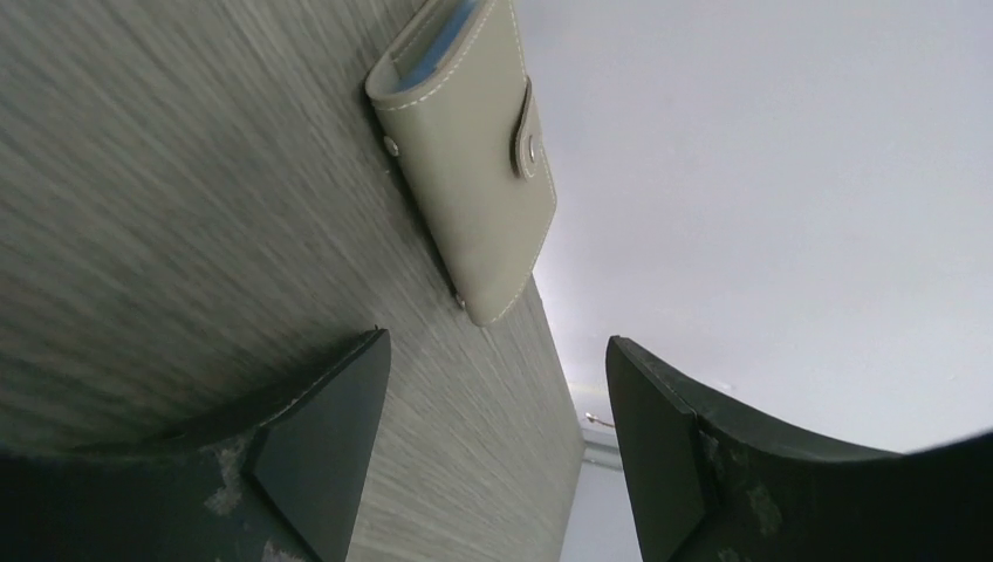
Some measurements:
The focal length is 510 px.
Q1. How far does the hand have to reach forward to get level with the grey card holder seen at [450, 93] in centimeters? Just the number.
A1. 4.2

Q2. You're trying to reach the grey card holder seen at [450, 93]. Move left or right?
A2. left

